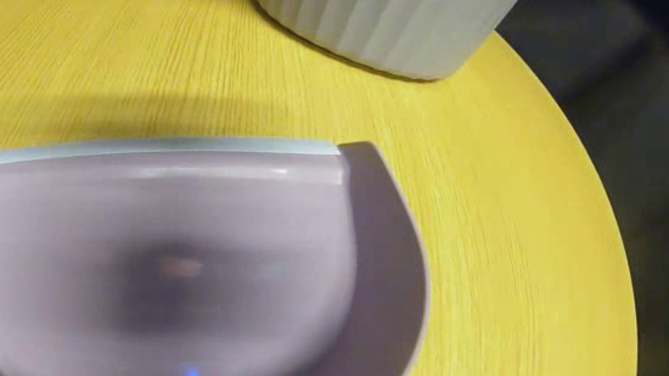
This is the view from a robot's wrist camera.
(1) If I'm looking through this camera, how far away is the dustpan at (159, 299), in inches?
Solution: About 5.5 in
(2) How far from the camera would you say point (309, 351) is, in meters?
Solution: About 0.150 m
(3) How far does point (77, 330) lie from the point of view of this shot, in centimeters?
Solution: About 11.8 cm
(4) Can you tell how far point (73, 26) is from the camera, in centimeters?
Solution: About 23.9 cm
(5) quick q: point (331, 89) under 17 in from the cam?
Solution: Yes
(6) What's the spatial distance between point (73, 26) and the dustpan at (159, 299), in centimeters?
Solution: About 26.1 cm
